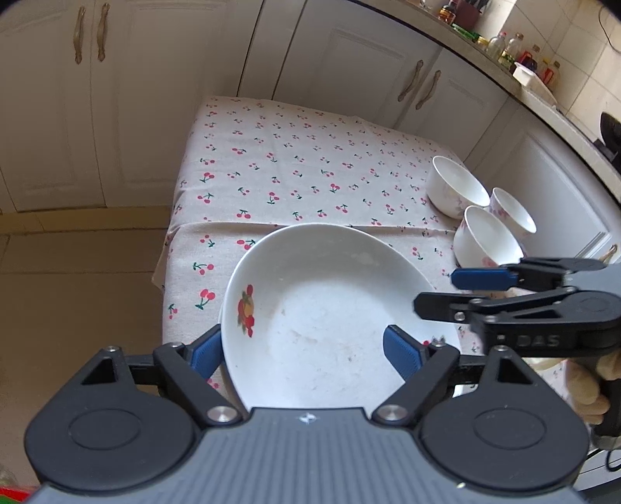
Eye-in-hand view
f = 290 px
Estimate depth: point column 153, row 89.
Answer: Its depth is about 51.8 cm.
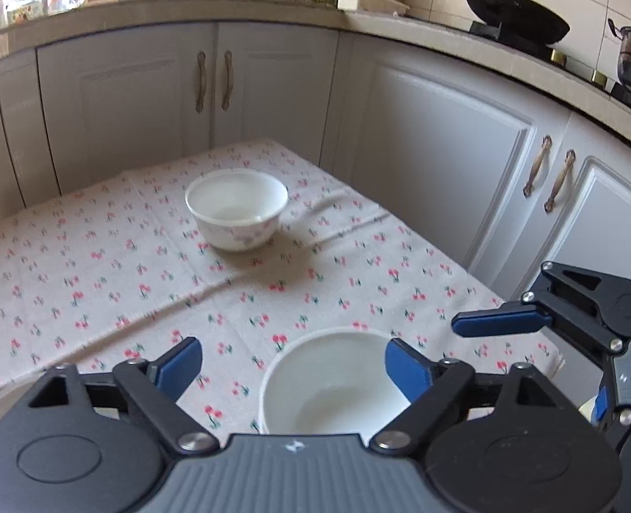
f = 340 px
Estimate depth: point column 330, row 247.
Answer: Its depth is about 38.8 cm.
